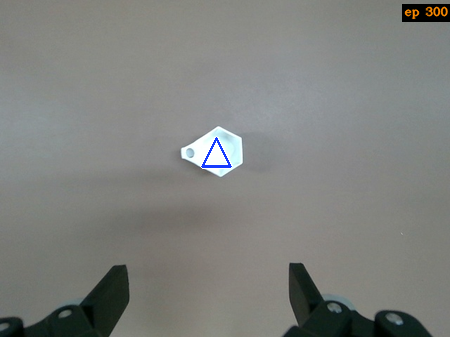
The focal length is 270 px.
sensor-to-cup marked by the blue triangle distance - 50.6 centimeters
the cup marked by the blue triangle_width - 9.4 centimeters
